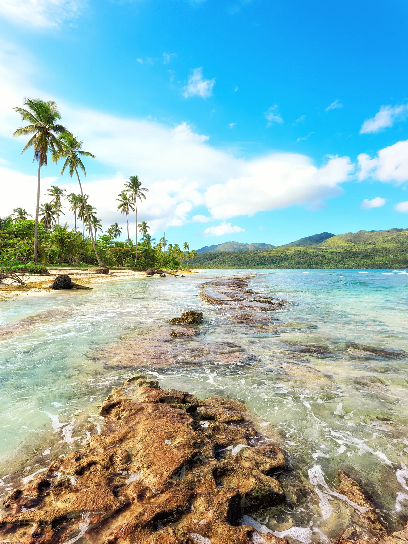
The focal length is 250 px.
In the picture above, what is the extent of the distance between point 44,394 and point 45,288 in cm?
1742

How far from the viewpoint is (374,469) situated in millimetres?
2883

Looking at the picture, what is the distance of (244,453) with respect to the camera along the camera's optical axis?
9.47 feet

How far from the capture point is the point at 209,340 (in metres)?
7.80

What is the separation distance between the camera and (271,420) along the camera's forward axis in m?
3.78

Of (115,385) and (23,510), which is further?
(115,385)

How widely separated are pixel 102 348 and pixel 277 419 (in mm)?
4827

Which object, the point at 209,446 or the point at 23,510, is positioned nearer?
the point at 23,510

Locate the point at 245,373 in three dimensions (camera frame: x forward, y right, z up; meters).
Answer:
(5.41, 0.88, -2.17)

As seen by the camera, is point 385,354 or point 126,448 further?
point 385,354

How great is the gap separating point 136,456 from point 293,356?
4.92 metres

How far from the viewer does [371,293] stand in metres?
23.5

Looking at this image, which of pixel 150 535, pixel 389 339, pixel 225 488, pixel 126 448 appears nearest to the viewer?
pixel 150 535

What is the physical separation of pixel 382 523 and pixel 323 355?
4.71 metres

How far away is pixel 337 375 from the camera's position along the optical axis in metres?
5.42

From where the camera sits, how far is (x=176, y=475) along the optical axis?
7.79ft

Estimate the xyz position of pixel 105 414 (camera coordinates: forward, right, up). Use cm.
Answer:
(366, -142, -206)

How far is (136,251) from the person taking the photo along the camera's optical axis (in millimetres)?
60031

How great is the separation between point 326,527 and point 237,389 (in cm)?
256

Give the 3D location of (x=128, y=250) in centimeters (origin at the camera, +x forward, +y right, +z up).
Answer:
(6425, -1916, 538)

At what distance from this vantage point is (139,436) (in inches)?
115

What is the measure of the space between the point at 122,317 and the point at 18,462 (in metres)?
8.07

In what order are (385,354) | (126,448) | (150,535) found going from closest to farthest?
(150,535), (126,448), (385,354)
